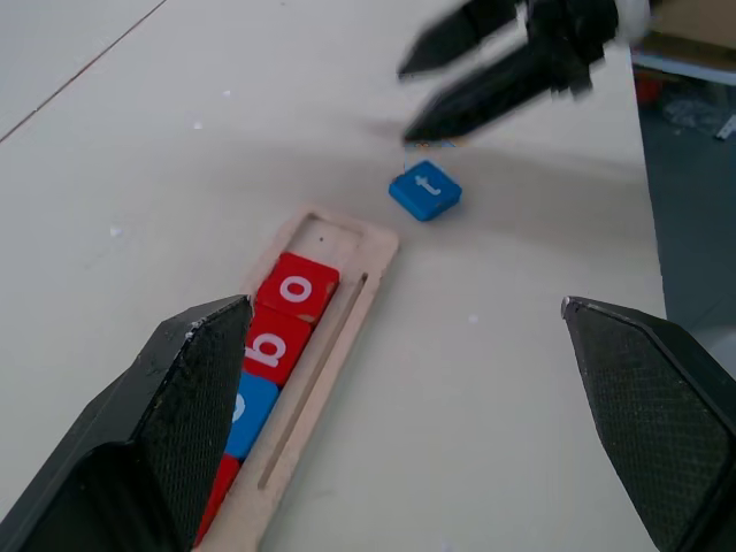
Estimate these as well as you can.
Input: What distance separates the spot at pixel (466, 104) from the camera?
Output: about 0.23 m
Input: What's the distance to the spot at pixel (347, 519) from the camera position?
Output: about 0.16 m
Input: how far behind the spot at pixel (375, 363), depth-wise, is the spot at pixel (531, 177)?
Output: about 0.08 m
